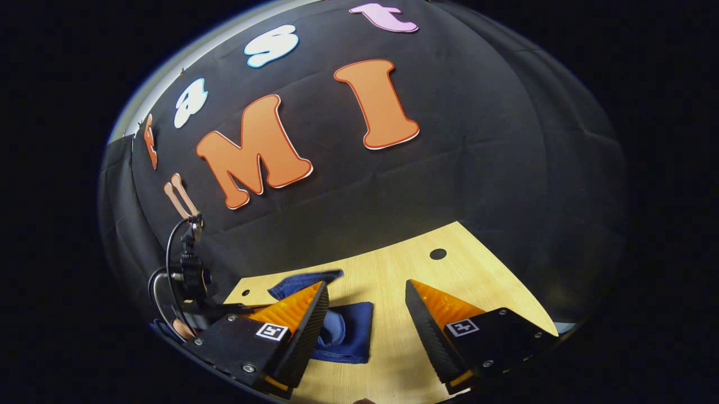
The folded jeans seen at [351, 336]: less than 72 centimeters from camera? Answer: Yes
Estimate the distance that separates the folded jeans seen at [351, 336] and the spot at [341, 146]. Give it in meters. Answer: Roughly 0.556 meters.
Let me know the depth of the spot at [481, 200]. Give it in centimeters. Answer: Looks like 55.9 centimeters.
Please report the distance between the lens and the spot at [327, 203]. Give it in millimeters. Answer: The depth is 553 millimeters.
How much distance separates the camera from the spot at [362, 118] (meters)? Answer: The spot at [362, 118] sits about 0.432 meters away.
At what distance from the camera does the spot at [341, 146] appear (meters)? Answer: Around 0.469 meters.
